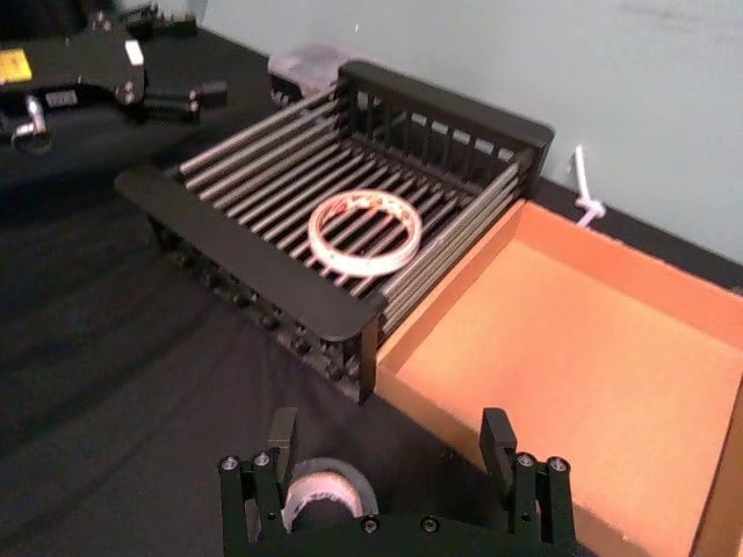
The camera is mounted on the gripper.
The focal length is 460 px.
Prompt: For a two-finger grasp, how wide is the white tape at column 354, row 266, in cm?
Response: 9

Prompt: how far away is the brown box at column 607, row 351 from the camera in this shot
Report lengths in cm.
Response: 32

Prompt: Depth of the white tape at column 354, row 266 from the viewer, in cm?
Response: 35

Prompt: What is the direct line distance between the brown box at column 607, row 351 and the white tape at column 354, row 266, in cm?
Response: 19

